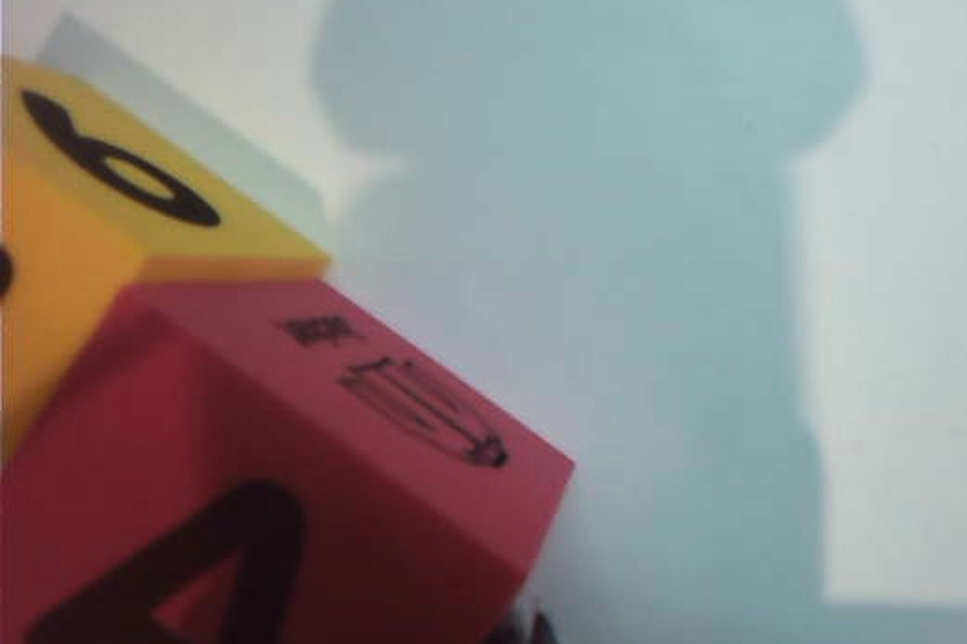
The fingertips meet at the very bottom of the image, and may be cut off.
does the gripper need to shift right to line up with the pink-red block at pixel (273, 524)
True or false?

False

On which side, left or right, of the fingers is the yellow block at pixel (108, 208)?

Left

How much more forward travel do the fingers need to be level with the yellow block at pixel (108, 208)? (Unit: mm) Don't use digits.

Eighteen millimetres

